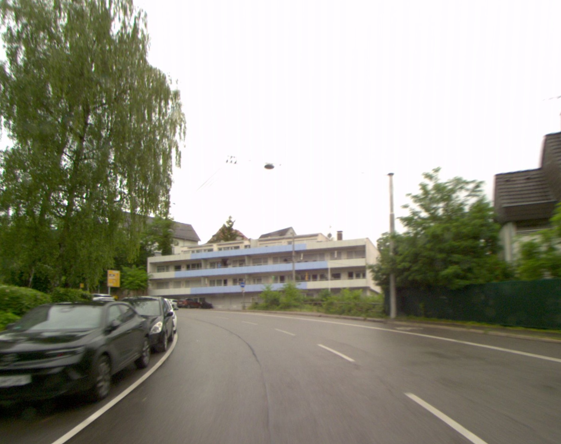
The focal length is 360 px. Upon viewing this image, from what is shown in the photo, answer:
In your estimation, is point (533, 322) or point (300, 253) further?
point (300, 253)

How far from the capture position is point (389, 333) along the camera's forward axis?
1405cm

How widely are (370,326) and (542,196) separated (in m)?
9.66

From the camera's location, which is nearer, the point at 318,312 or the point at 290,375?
the point at 290,375

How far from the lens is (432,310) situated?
17.5m

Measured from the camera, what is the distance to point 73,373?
16.0ft

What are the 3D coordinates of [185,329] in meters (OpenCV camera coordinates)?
(-4.66, 5.29, 17.57)

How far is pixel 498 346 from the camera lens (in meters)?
9.71

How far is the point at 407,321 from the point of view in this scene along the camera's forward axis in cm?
1770

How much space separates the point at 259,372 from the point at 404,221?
37.1 ft

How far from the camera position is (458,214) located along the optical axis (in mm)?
17660

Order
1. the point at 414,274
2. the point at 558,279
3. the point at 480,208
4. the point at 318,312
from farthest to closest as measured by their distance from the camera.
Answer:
the point at 318,312 > the point at 414,274 > the point at 480,208 > the point at 558,279

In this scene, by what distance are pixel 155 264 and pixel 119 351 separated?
197 ft

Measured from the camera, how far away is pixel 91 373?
5.25m

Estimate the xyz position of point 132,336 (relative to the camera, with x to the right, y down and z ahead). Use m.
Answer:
(-2.96, 2.30, 7.20)

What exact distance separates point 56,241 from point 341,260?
37640 millimetres

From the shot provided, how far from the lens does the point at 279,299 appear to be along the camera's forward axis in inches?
1445

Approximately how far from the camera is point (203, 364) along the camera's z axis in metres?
8.62

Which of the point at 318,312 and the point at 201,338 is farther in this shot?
the point at 318,312

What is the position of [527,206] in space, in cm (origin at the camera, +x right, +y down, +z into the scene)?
(1087, -65, 1589)

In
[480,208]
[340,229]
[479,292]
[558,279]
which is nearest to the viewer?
[558,279]

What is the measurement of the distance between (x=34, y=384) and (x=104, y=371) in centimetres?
129

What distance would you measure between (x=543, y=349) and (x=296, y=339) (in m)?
7.77
